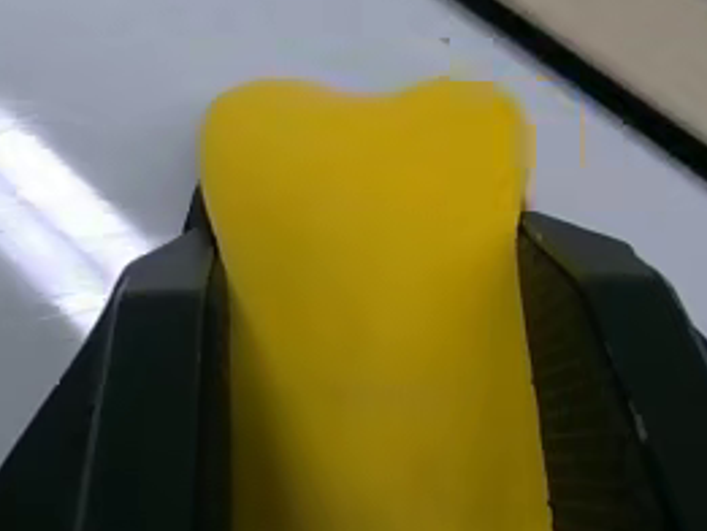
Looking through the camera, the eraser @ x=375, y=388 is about 0.091 m away.
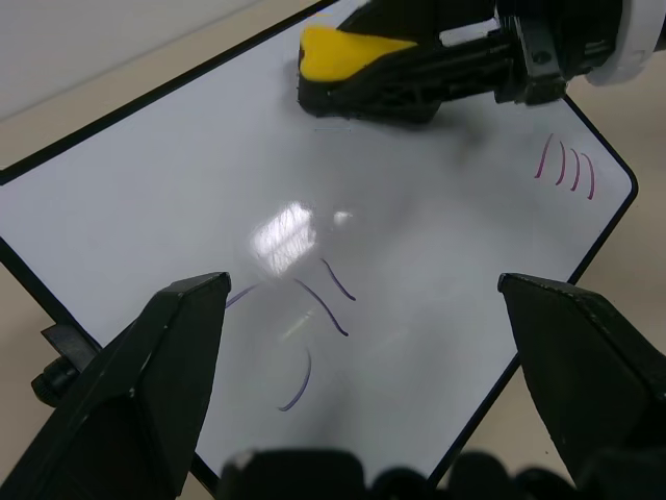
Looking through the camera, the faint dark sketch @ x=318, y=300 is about 0.176 m away.
